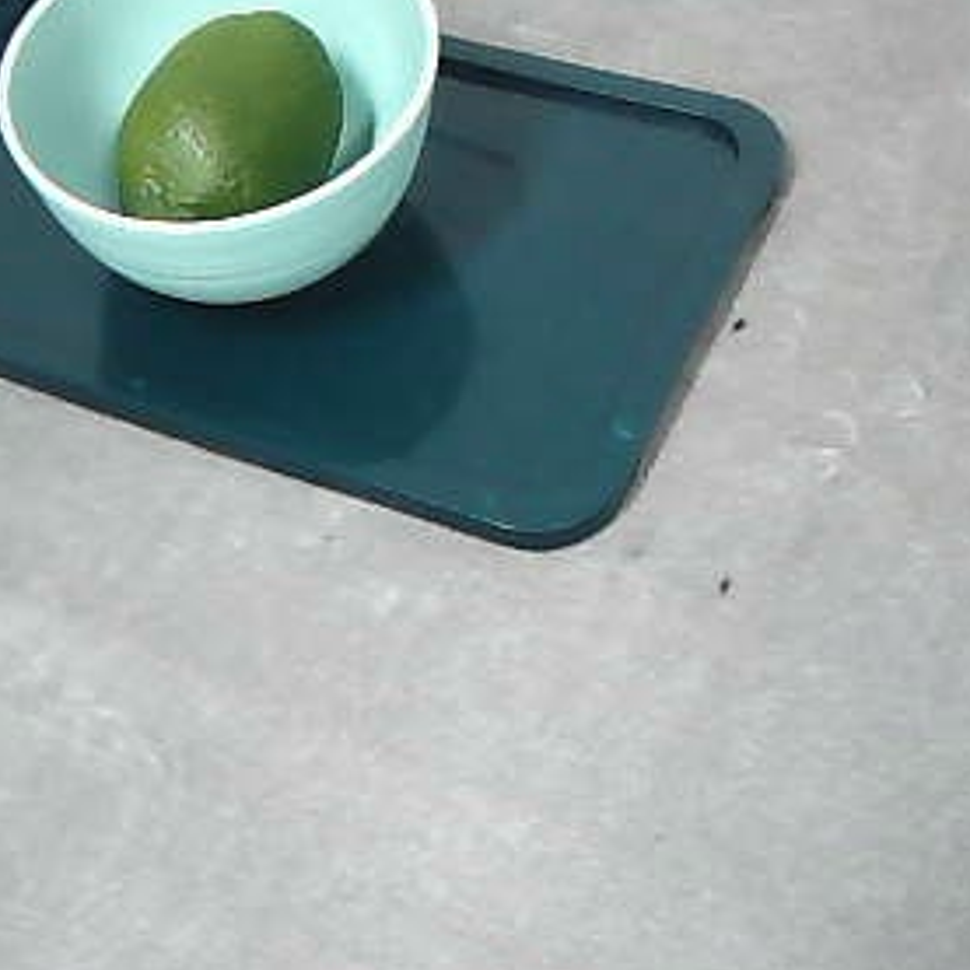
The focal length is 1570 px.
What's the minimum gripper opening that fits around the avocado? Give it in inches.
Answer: 2.3
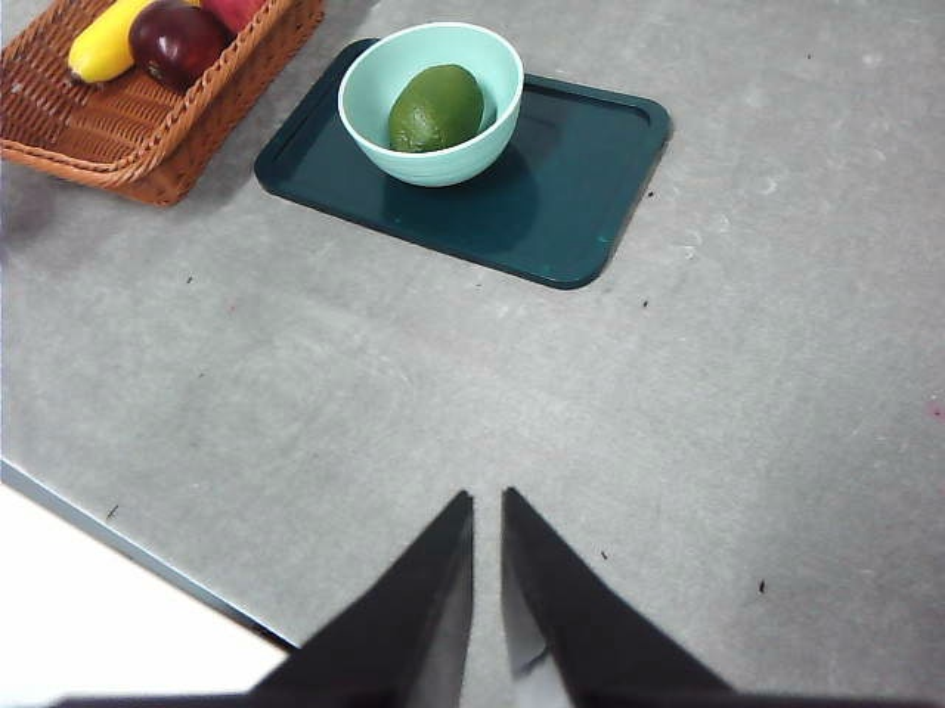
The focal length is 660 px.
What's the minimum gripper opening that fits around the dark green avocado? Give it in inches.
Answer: 2.3
